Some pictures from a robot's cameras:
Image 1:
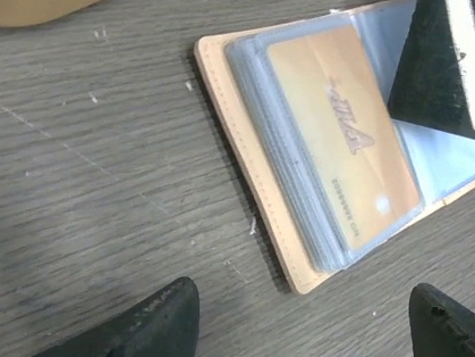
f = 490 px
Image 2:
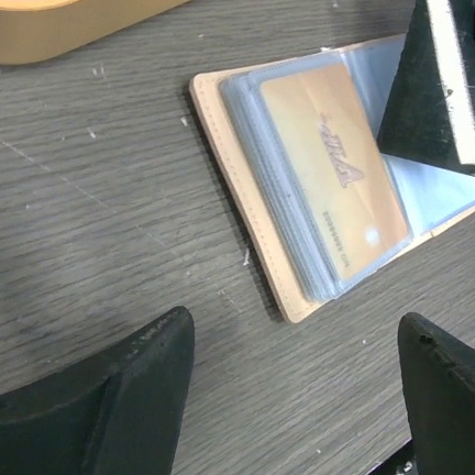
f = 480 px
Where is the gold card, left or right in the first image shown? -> right
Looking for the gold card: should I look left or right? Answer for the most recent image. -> right
